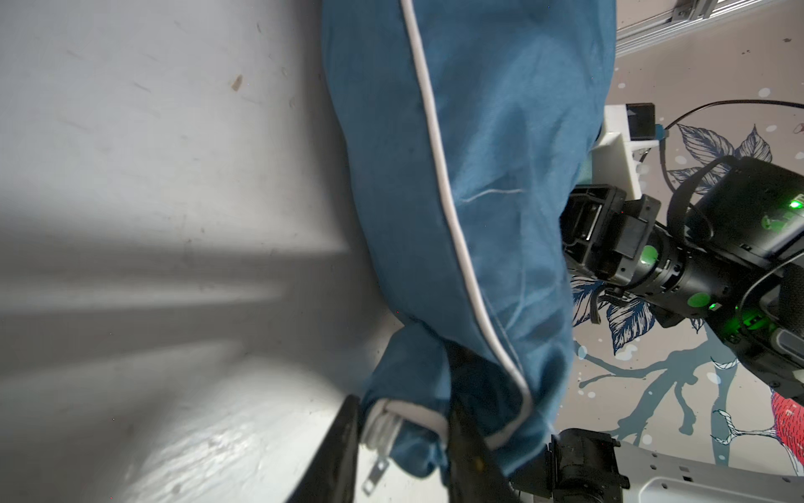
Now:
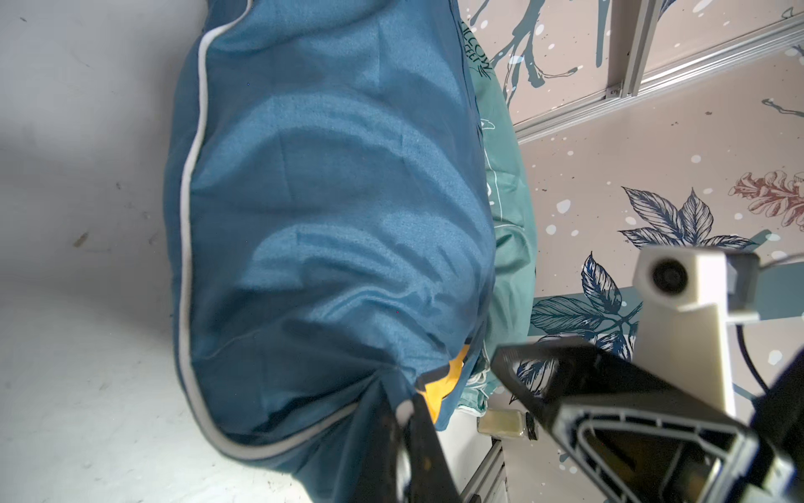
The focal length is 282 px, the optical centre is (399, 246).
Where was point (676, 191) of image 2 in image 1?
[735, 129]
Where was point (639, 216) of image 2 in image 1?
[690, 155]
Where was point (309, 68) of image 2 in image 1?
out of view
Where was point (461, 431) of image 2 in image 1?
hidden
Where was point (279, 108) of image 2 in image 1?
out of view
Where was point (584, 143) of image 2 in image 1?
[638, 75]
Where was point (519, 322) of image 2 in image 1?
hidden
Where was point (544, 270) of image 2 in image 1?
hidden
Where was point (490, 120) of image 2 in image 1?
hidden
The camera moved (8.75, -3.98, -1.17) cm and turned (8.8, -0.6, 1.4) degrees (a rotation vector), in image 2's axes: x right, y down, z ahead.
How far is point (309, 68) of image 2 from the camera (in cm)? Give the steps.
Same point in image 1: out of view, so can't triangulate
Depth by eye ≈ 11.9 cm
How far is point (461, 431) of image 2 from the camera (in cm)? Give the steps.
Same point in image 1: hidden, so can't triangulate
Depth by eye ≈ 48.9 cm
